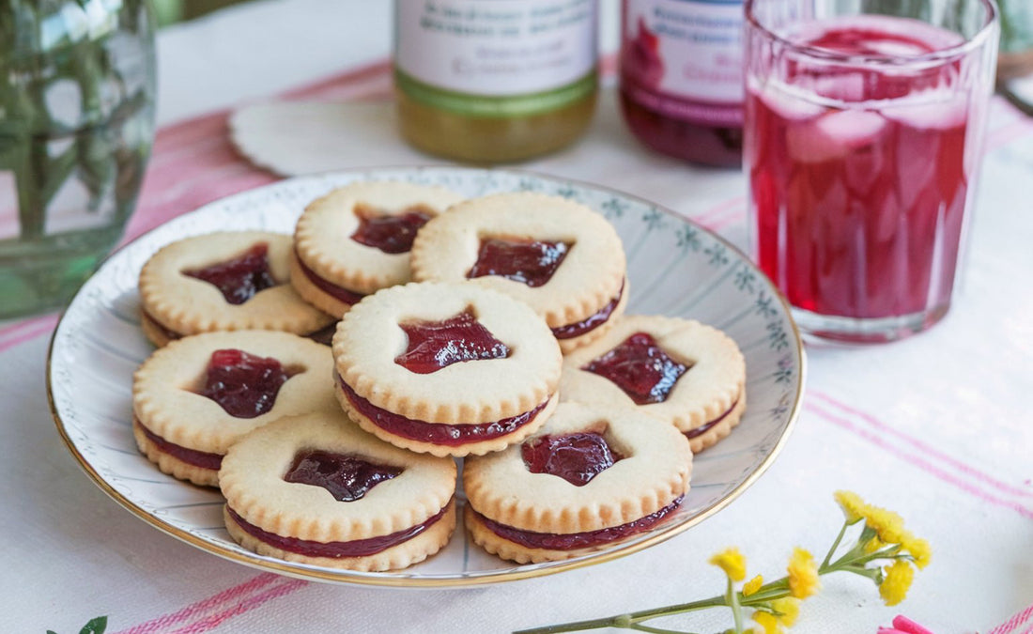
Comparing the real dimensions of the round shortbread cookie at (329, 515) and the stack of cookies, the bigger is the stack of cookies.
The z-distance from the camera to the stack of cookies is 49.1 cm.
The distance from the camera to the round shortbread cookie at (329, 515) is 47.2 cm.
